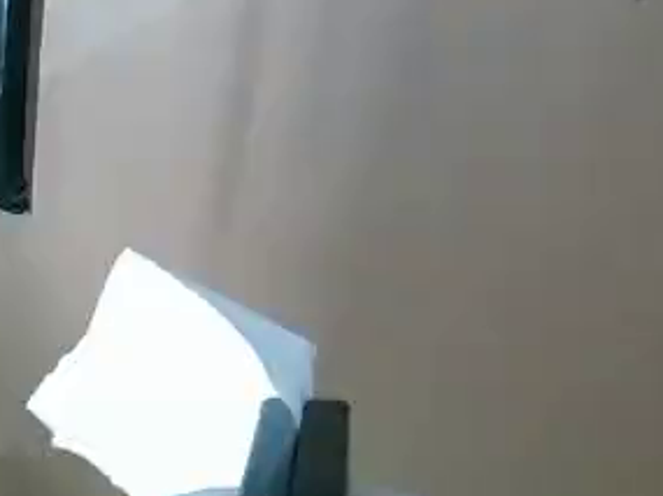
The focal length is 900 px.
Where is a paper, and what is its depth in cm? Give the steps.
Position in the image: (173, 371)
Opposite edges: (115, 483), (230, 302)
Apparent size = sqrt((230 - 115)^2 + (483 - 302)^2) = 214 px
Actual size ≈ 4.2 cm
Distance from the camera = focal length * actual size / apparent size = 900 * 4.2 / 214 = 17.7 cm
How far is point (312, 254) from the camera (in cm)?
54.4
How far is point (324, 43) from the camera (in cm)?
48.6
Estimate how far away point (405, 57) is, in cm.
47.0
